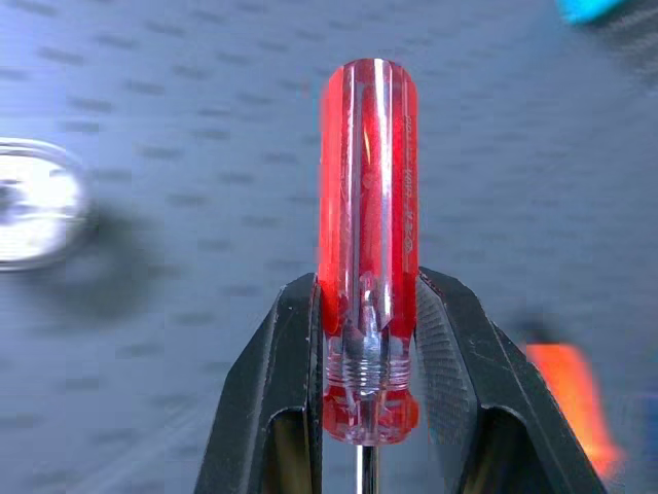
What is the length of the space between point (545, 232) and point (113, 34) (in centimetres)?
27.4

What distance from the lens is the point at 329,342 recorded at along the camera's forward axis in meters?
0.092

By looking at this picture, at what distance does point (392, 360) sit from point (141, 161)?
153 mm

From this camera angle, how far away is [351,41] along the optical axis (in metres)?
0.238

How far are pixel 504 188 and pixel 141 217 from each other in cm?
21.5

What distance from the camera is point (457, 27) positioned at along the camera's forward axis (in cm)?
27.2

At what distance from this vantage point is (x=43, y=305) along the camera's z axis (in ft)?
0.536

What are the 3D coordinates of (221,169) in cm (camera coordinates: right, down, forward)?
(-5.2, -3.8, 19.9)

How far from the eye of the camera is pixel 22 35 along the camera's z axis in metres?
0.177

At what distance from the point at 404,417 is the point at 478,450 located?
0.031m

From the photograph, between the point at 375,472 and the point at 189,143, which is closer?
the point at 375,472

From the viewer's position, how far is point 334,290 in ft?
0.306

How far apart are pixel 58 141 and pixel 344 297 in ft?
0.516

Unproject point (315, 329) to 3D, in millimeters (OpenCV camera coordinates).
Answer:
(-2, 16, 76)

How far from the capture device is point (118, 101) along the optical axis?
18.7 cm

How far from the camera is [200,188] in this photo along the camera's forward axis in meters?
0.194

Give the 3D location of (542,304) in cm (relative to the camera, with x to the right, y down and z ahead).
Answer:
(13.6, 3.6, 25.2)

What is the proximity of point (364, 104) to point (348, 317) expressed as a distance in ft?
0.166

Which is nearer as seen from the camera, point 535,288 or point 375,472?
point 375,472

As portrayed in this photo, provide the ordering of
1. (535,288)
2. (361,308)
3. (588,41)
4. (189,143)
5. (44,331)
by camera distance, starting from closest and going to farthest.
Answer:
(361,308)
(44,331)
(189,143)
(535,288)
(588,41)

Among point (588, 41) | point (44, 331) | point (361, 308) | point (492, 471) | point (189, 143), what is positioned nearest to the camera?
point (492, 471)

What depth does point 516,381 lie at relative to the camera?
0.061 m

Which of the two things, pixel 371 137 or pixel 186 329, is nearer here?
pixel 371 137
